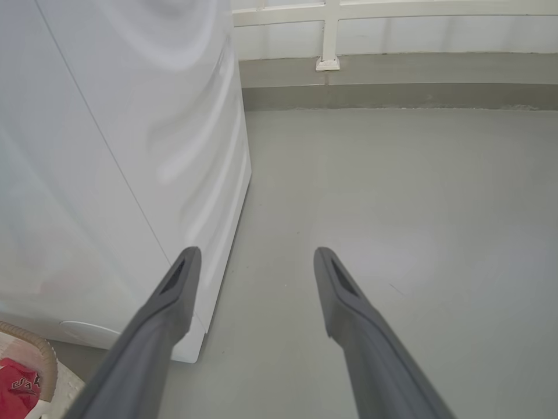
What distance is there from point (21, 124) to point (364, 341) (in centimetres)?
17.9

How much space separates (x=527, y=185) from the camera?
676mm

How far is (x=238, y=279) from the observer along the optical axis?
0.516 metres

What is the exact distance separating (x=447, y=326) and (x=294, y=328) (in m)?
0.232

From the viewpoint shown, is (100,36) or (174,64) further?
(174,64)

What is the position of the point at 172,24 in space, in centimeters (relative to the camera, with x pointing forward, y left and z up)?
(28.8, 10.7, 18.6)

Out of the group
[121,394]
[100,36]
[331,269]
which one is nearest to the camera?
[121,394]

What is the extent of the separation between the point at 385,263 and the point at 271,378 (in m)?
0.290

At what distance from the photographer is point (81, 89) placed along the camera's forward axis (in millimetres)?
170

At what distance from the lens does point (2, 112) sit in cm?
12.3

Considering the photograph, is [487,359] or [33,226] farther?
[487,359]

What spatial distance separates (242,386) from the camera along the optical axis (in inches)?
15.13

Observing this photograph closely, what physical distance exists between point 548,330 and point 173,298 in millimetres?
586

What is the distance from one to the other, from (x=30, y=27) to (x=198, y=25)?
0.260 metres

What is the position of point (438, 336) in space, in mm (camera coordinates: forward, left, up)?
(436, -240, -192)

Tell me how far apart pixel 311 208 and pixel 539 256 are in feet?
1.372

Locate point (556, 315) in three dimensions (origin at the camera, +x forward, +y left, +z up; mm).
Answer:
(456, -430, -164)

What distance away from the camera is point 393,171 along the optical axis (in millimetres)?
734

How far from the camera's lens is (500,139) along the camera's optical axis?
0.811m

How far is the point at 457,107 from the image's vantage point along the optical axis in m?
0.937

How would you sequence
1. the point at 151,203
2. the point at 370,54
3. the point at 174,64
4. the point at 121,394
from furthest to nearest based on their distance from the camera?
1. the point at 370,54
2. the point at 174,64
3. the point at 151,203
4. the point at 121,394

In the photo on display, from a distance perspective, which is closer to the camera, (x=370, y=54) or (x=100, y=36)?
(x=100, y=36)

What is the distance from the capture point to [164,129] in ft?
0.909
